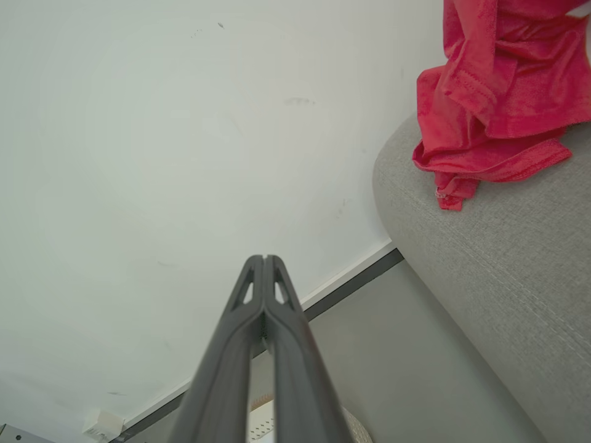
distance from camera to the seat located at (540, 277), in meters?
0.204 m.

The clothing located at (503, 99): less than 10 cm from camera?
No.

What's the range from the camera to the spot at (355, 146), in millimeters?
587 mm.

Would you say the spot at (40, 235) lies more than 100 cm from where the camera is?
No.

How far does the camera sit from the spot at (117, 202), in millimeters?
554 mm.

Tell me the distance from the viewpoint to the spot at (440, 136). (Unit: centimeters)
28.3 cm.

